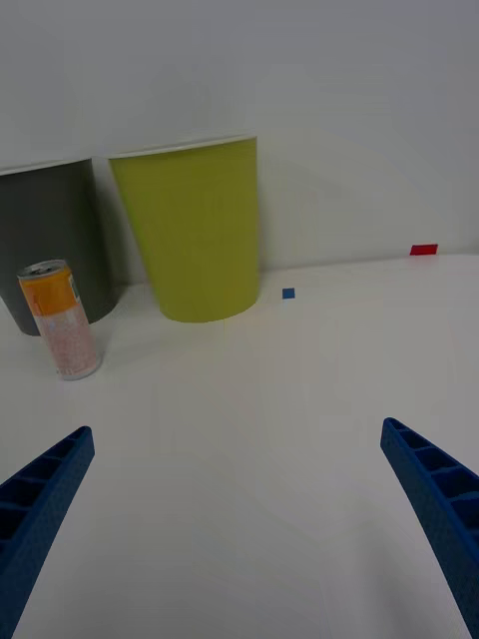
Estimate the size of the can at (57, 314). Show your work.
Actual size ≈ 13.7 cm
Edge pixels: (40, 263), (78, 377)
Size in the image = √((78 − 40)² + (377 − 263)²) = 120 px
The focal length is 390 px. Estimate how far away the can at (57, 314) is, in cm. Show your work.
Distance from the camera = focal length × actual size / size in the image = 390 × 13.7 / 120 = 44.5 cm
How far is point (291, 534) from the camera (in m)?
0.261
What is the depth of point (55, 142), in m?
0.614
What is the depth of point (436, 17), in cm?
51.7
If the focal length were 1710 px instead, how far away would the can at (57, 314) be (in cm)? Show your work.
Distance from the camera = focal length × actual size / size in the image = 1710 × 13.7 / 120 = 195.2 cm
